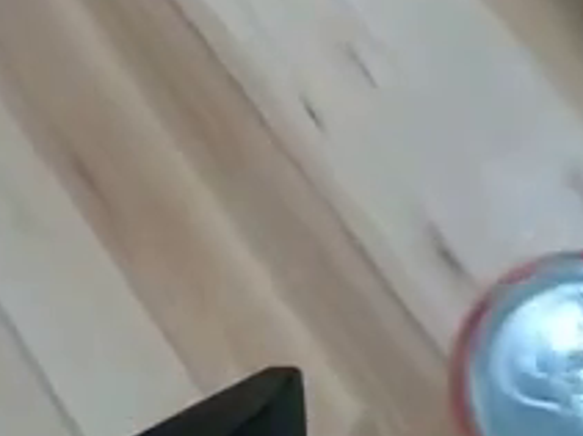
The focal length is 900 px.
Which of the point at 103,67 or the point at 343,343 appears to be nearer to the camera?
the point at 343,343

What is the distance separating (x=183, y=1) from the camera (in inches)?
14.66

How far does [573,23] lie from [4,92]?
22.2 centimetres

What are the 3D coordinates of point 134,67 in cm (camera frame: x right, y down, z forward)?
(-5.7, -5.8, 37.2)

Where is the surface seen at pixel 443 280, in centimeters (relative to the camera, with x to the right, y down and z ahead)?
(5.4, 2.2, 31.6)

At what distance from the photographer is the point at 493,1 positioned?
0.335 metres

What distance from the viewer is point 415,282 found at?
0.319m

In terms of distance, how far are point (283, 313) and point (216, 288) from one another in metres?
0.027

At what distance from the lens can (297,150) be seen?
0.344 metres

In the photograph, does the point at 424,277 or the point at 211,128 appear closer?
the point at 424,277

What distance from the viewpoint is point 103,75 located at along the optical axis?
37.5 centimetres

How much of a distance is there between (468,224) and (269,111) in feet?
0.289

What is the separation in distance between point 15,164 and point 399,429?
180 millimetres

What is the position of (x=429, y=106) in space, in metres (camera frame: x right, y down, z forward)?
(0.052, -0.041, 0.333)

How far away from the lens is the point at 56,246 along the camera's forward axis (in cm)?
36.4

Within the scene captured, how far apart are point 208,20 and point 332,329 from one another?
0.132m

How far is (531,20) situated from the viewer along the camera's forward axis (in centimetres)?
32.9

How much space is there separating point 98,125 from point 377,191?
0.113 meters

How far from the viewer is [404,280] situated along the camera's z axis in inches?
12.61

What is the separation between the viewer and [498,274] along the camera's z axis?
310mm

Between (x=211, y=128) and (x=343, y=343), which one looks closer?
(x=343, y=343)
